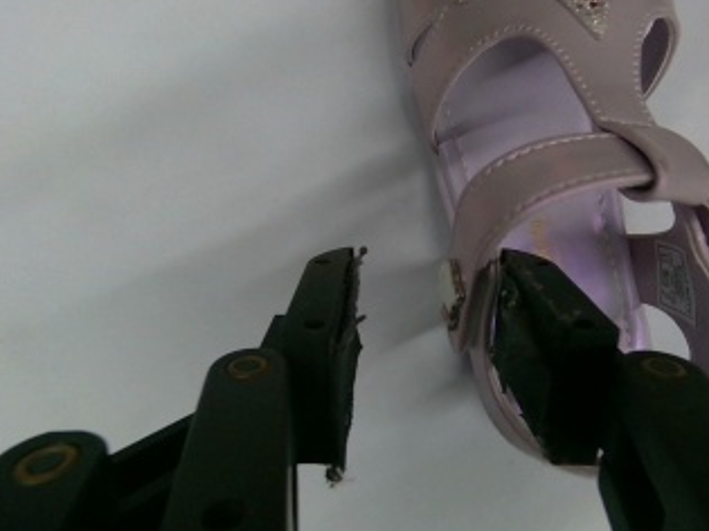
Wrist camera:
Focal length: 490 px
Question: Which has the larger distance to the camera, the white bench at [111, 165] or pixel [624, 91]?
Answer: white bench at [111, 165]

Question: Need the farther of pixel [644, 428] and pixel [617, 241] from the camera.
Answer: pixel [617, 241]

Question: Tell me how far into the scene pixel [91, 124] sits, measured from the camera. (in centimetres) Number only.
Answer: 16.3

